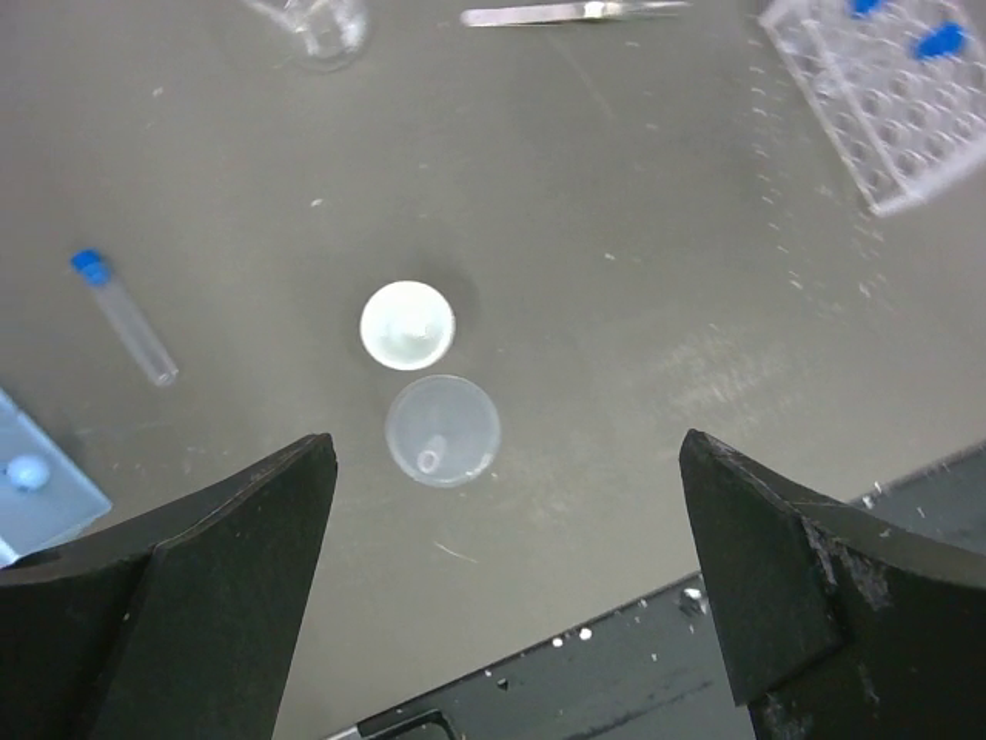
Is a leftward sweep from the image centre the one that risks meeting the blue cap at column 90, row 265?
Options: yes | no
yes
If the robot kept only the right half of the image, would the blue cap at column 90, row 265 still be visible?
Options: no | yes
no
